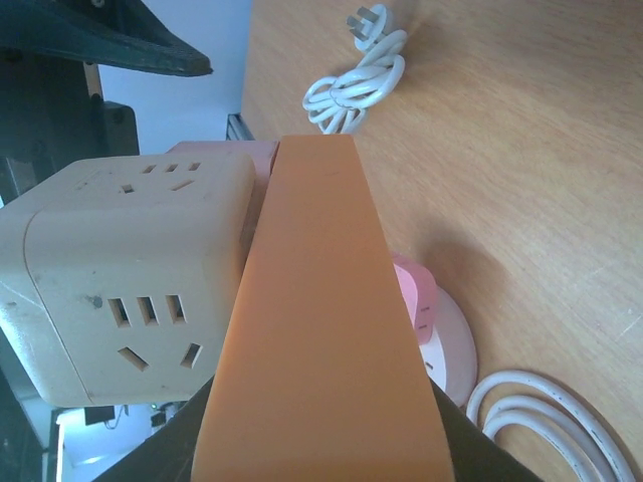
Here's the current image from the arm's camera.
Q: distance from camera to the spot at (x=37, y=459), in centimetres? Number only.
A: 286.8
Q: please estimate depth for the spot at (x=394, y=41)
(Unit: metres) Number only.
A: 0.289
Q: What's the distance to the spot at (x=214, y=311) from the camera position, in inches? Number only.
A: 3.8
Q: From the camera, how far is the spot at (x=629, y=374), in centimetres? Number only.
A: 18.3
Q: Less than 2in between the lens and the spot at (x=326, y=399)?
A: No
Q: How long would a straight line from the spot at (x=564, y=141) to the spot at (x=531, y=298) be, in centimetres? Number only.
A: 8.8
